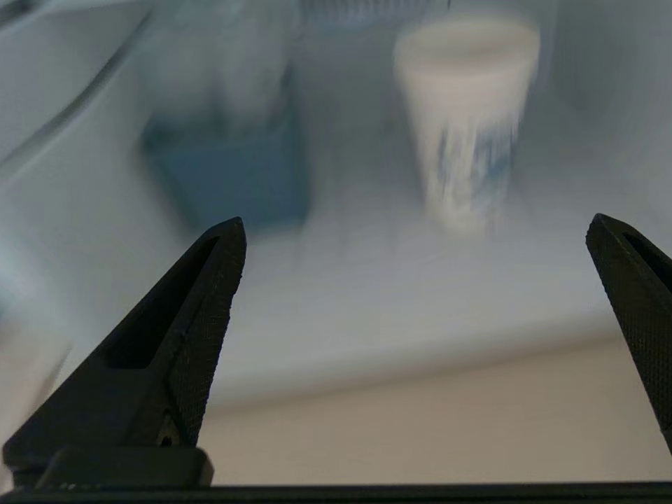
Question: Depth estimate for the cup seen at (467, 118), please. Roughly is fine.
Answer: 248 mm.

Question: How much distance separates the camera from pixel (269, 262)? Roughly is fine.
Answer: 298 mm.

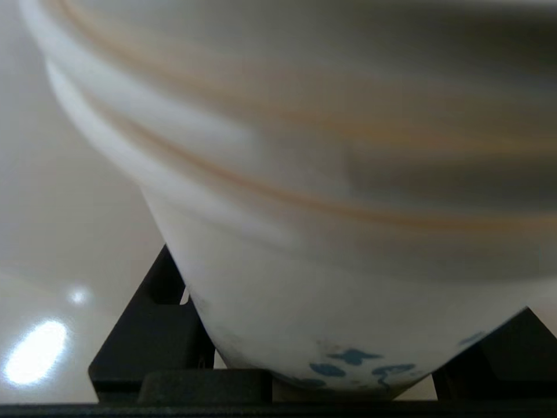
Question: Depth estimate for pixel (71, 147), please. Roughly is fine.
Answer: 183 mm.

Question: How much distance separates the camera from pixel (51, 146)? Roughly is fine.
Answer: 182 mm.

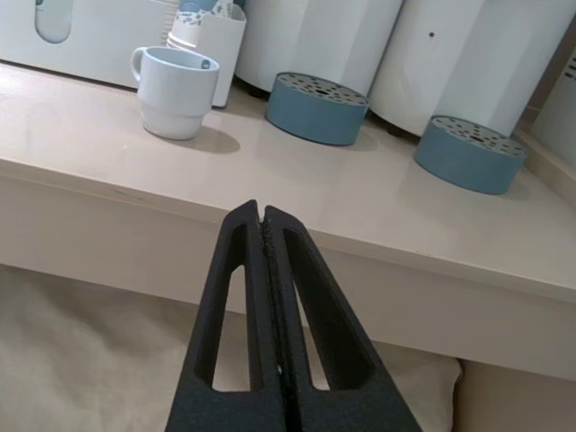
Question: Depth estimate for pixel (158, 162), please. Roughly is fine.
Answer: 492 mm.

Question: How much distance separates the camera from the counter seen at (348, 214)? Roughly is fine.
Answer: 515 mm.

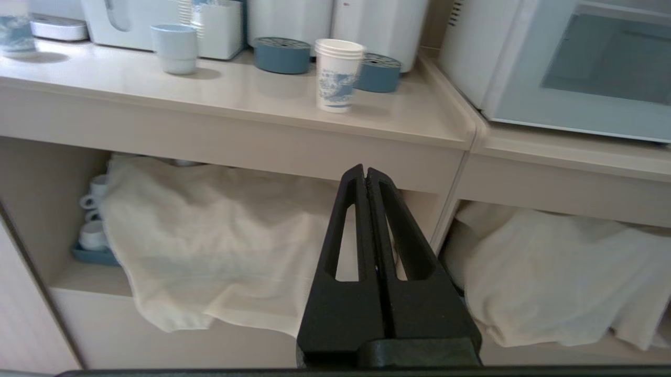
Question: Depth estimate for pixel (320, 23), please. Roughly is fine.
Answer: 774 mm.

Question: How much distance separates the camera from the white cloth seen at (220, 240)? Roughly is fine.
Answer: 791 mm.

